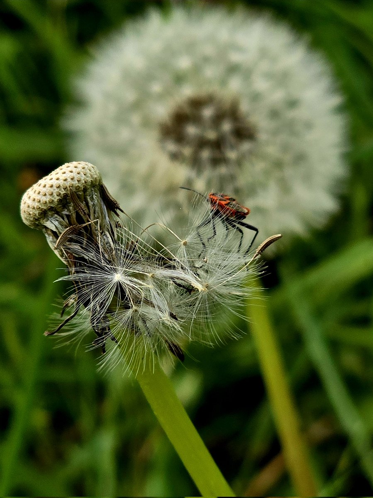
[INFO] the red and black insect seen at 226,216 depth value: 118 mm
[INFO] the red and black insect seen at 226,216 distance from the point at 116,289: 21 mm
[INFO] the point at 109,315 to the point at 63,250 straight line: 10 mm
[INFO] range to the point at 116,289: 105 mm
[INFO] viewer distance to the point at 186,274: 108 mm
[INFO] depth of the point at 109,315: 104 mm
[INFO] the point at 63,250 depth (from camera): 106 mm
